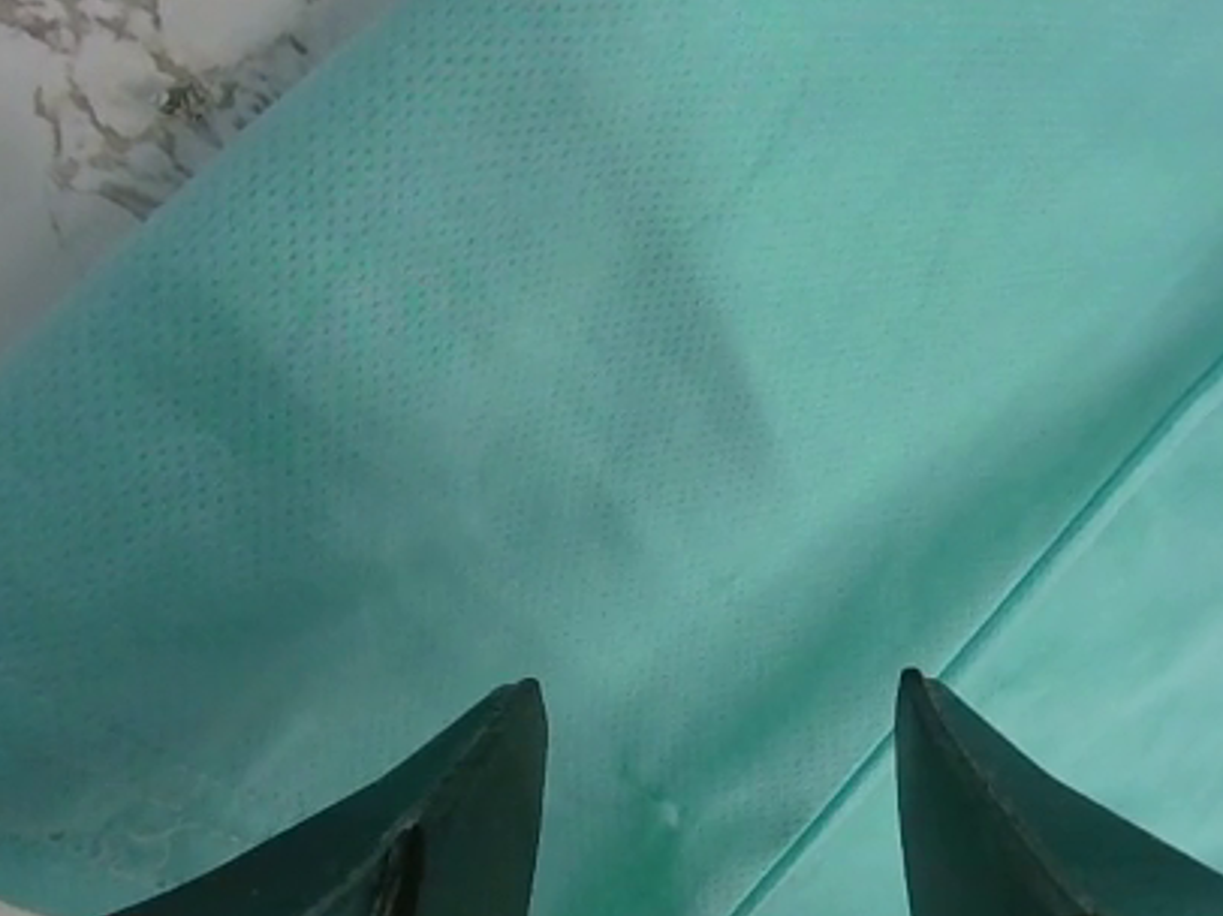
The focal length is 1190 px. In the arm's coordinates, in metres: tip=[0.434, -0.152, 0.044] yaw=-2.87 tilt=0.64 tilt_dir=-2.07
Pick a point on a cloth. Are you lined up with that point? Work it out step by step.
Cloth: pixel (1079, 272)
Where the gripper would land if it went straight down: (611, 598)
Error right in the image ≈ 0.086 m
Error up in the image ≈ 0.039 m
Image right, in the arm's axes = (cos(yaw), sin(yaw)) = (cos(-2.87), sin(-2.87)) = (-0.963, -0.268)
Image up, in the arm's axes = (-sin(yaw), cos(yaw)) = (0.268, -0.963)
Move = error right * image right + error up * image up = 0.086 * (-0.963, -0.268) + 0.039 * (0.268, -0.963) = (-0.072, -0.061) m
New position = tip + move = (0.434, -0.152) + (-0.072, -0.061) = (0.362, -0.213) m
Length of the move = sqrt((-0.072)^2 + (-0.061)^2) = 0.094 m
Lined up (within 0.02 m)? 0.094 >= 0.02, so no
